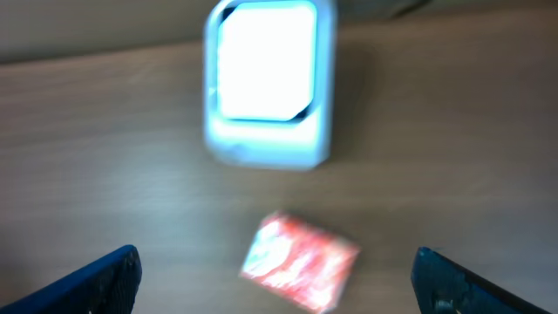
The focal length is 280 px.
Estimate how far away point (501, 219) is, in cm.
22.7
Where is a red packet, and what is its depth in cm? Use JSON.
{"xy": [301, 258], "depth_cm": 22.6}
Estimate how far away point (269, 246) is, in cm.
23.5
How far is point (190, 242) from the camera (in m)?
0.276
